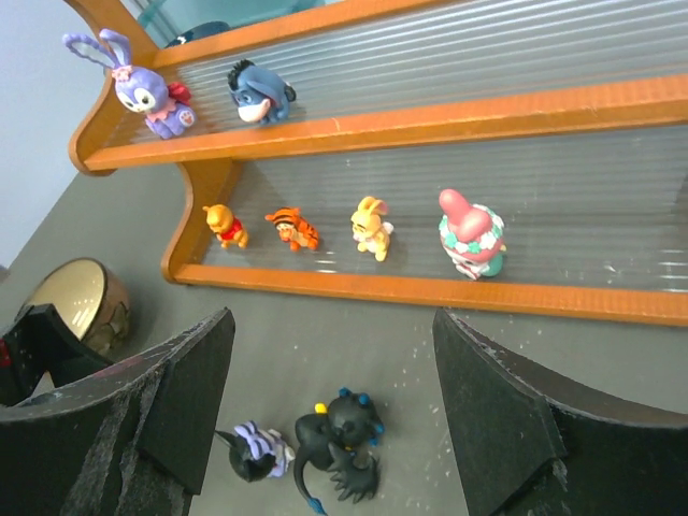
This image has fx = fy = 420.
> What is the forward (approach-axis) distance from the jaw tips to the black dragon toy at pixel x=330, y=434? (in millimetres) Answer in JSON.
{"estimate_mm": 15}
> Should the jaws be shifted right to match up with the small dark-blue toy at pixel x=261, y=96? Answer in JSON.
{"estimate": false}
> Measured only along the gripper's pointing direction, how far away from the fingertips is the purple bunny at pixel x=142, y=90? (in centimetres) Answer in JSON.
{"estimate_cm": 19.9}
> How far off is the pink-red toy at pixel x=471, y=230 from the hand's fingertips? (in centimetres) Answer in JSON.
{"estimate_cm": 15.8}
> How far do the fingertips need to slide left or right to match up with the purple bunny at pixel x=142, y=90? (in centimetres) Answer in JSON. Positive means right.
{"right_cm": -13.7}
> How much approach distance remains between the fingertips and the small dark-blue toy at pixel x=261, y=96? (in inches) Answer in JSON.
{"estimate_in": 6.7}
